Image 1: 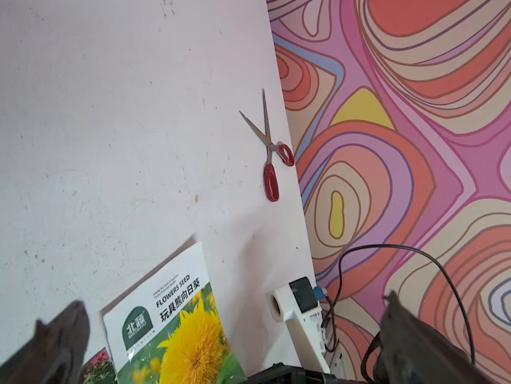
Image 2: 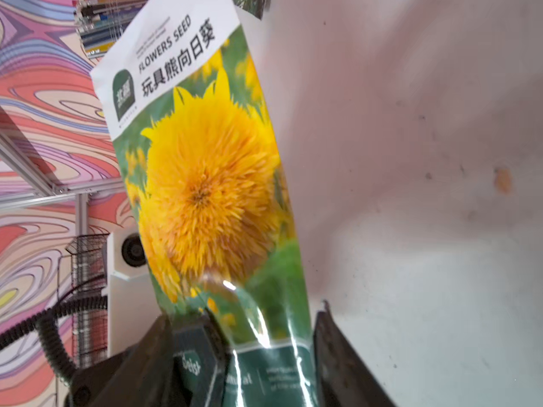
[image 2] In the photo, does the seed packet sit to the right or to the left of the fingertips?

left

